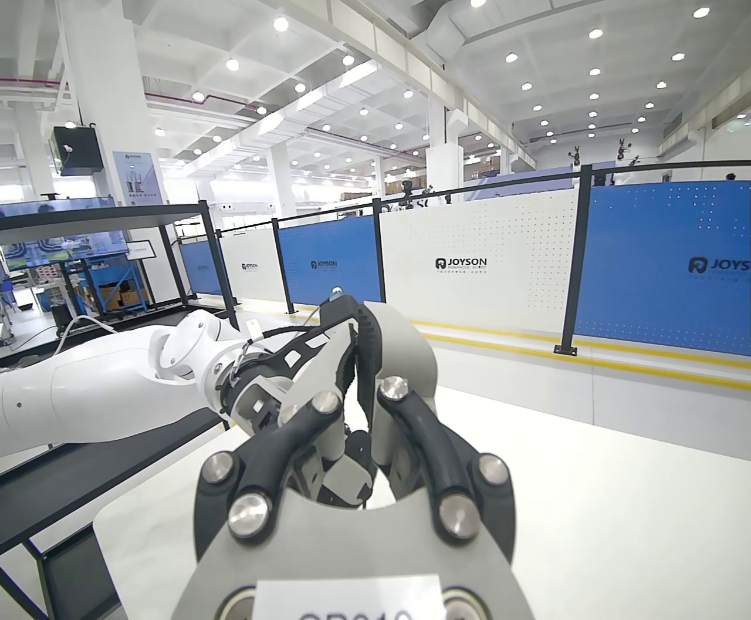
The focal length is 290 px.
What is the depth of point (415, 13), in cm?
328.5
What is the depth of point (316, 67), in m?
3.940
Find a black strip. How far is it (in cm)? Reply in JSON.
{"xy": [585, 184], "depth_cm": 144.3}
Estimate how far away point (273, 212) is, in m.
6.091
